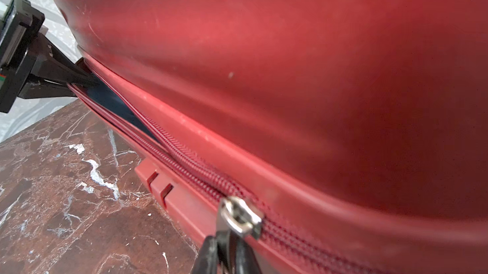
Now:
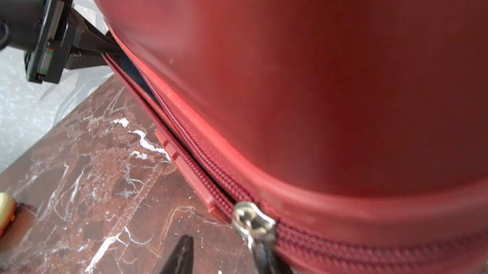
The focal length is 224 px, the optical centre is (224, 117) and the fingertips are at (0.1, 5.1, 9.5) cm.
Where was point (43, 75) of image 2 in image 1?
out of view
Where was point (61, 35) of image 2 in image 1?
[17, 61]
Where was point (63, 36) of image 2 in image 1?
[20, 62]
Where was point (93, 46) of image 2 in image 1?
[57, 76]
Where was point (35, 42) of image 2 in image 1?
out of view
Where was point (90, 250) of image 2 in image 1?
out of view
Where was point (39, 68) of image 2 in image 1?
out of view
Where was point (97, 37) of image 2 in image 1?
[62, 67]
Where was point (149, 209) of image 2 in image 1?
[79, 252]
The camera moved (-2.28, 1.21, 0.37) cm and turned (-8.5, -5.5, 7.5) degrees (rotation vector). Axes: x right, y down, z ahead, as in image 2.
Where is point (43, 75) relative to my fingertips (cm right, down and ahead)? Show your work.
Match in image 1: out of view, so can't triangulate
Estimated depth: about 24.7 cm
Right of the camera: about -20.0 cm
Down from the camera: about -4.3 cm
From the fingertips = (right, down, depth) - fingertips = (-20.0, -4.3, 24.7) - (0.1, 5.1, 9.5) = (-20.1, -9.4, 15.2) cm
Would closing now pinch that exact spot? no
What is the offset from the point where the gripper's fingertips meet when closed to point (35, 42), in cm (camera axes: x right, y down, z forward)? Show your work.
Match in image 1: out of view, so can't triangulate
Estimated depth: about 23.1 cm
Right of the camera: about -19.6 cm
Down from the camera: about -7.3 cm
From the fingertips = (right, down, depth) - fingertips = (-19.6, -7.3, 23.1) - (0.1, 5.1, 9.5) = (-19.7, -12.4, 13.6) cm
Would closing now pinch that exact spot? no
